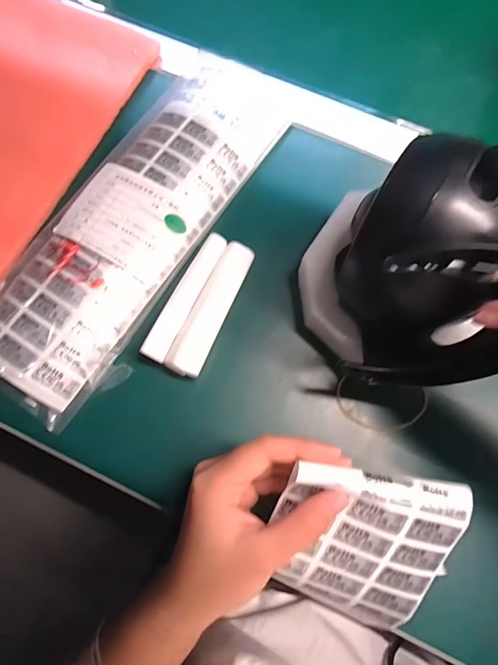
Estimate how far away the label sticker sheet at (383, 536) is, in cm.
23.0
